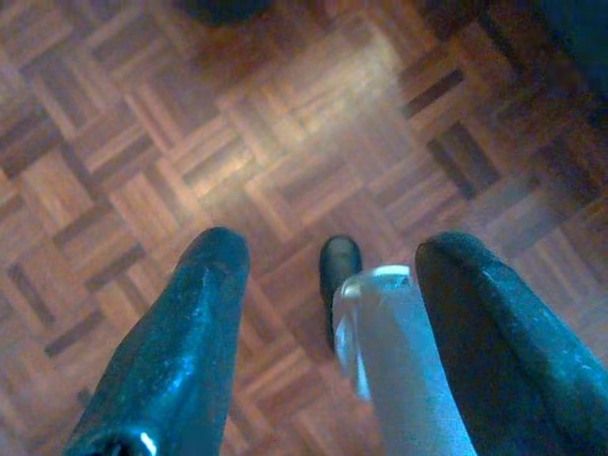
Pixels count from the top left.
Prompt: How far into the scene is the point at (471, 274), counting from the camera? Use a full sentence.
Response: Relative to the camera, the point at (471, 274) sits at a depth of 3.0 in.

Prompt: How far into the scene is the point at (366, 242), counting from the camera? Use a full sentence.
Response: Relative to the camera, the point at (366, 242) sits at a depth of 25.8 in.

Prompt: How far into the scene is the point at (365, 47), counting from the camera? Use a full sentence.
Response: Relative to the camera, the point at (365, 47) sits at a depth of 25.7 in.

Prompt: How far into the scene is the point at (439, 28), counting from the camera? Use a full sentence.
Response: Relative to the camera, the point at (439, 28) sits at a depth of 25.7 in.

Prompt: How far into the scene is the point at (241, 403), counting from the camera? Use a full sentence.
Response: Relative to the camera, the point at (241, 403) sits at a depth of 26.1 in.

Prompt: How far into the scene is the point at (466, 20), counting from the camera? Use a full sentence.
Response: Relative to the camera, the point at (466, 20) sits at a depth of 25.7 in.

